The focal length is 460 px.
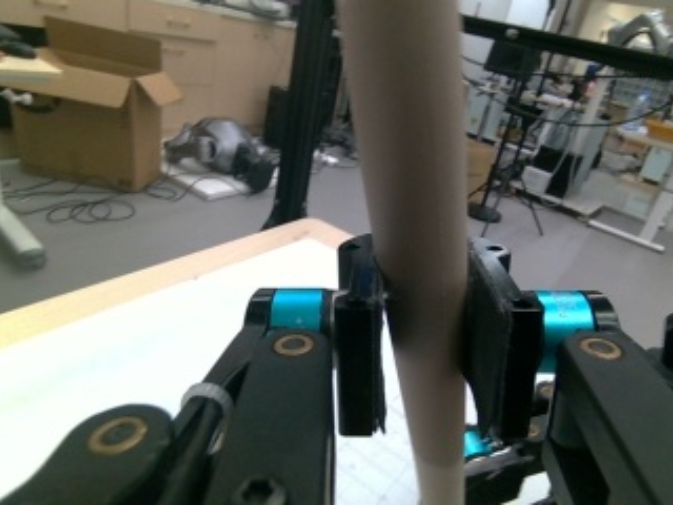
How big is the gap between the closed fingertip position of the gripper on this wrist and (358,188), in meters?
2.798

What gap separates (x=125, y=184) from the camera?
2208 millimetres

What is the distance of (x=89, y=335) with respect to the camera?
0.423 m

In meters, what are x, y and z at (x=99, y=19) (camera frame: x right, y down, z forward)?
(-1.141, -1.130, 2.312)

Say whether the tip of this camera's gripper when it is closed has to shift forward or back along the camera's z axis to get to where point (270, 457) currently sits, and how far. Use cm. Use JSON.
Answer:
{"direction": "back", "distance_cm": 6.0}

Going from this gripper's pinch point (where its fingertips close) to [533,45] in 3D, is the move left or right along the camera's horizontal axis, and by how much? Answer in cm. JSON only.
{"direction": "right", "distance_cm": 41.0}

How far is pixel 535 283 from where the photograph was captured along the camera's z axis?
2094 millimetres

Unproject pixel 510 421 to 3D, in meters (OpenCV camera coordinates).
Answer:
(0.031, 0.030, 0.079)

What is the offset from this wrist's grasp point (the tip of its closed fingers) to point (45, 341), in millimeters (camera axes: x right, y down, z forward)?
(-265, 68, 295)

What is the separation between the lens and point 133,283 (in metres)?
0.525

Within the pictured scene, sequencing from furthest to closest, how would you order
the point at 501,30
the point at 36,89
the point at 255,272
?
the point at 36,89, the point at 501,30, the point at 255,272

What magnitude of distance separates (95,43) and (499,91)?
277.3 cm

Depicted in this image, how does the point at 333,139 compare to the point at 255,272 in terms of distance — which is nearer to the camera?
the point at 255,272

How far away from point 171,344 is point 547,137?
3.504 m

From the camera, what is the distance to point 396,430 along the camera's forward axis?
14.91 inches

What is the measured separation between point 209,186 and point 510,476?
234.2 cm

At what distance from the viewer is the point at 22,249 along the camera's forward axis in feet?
5.050

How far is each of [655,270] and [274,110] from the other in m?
2.598

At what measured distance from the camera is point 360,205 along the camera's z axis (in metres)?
2.610

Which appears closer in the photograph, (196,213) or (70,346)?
(70,346)

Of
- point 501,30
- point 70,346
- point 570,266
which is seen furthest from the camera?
point 570,266

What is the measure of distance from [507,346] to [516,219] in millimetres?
3021

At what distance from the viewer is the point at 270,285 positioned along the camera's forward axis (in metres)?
0.545

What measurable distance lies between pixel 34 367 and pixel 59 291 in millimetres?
1260

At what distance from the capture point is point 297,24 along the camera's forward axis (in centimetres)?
129.5

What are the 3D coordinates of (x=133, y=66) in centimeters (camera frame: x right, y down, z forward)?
(-94.3, -87.3, 221.9)

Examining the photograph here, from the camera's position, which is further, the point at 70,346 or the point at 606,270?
the point at 606,270
